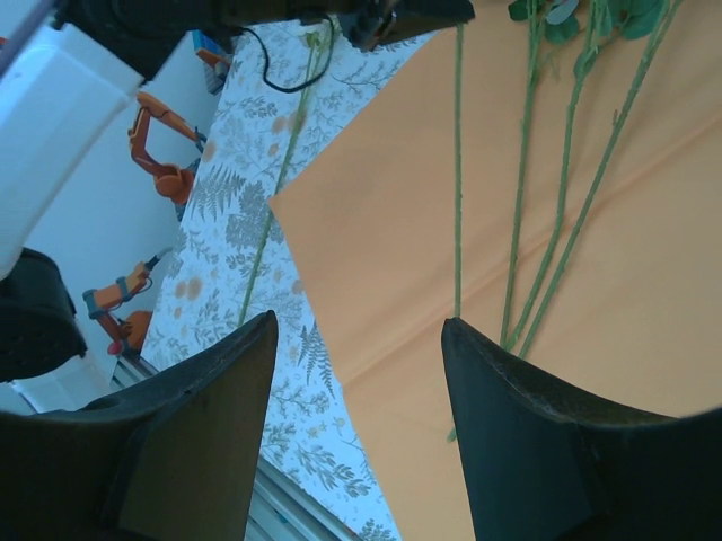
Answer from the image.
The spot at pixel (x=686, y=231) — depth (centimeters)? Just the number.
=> 32.0
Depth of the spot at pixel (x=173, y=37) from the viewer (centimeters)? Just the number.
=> 27.2
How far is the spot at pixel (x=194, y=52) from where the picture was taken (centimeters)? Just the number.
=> 79.0
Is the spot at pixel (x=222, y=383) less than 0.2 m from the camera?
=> Yes.
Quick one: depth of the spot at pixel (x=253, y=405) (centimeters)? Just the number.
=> 11.7
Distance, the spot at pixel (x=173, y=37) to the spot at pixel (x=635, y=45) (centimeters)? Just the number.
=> 35.9
